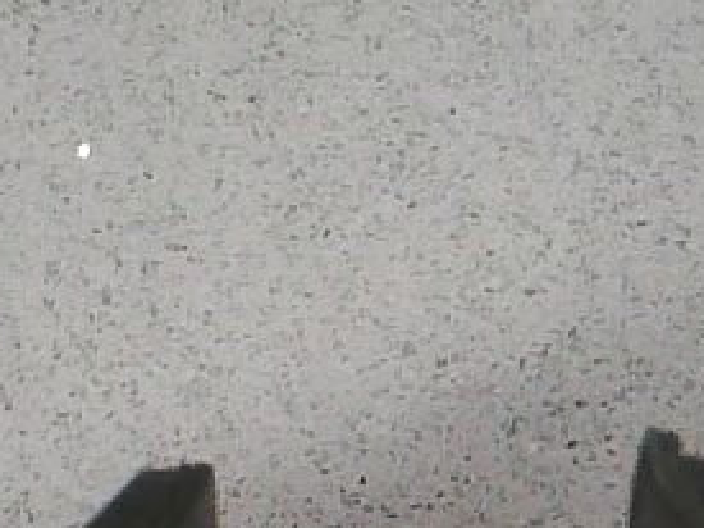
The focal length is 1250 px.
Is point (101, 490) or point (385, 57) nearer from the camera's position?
point (101, 490)

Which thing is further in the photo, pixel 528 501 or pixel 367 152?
pixel 367 152

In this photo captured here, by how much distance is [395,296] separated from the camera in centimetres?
34.4

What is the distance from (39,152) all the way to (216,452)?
4.18 inches

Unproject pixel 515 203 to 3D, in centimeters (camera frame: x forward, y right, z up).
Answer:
(35.2, 4.6, 1.7)

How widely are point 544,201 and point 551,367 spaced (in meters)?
0.049

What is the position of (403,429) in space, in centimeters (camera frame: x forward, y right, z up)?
(32.9, 1.3, -4.3)

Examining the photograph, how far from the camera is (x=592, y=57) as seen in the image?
0.369m

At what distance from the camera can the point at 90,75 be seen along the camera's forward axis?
379 millimetres

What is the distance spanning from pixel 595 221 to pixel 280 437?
10.5 centimetres

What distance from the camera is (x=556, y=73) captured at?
1.208 feet

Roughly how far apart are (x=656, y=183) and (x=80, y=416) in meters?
0.171

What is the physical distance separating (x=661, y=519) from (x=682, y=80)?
0.903 feet

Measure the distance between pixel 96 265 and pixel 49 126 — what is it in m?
0.048

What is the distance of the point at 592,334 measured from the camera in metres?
0.335

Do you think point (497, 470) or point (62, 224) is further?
point (62, 224)

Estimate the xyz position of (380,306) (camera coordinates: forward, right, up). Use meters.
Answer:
(0.343, 0.008, -0.012)

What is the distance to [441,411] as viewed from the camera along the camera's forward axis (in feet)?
1.082

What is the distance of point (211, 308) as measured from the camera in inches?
13.64

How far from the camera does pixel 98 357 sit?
0.343 meters

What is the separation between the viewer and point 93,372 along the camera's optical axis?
34.2 cm
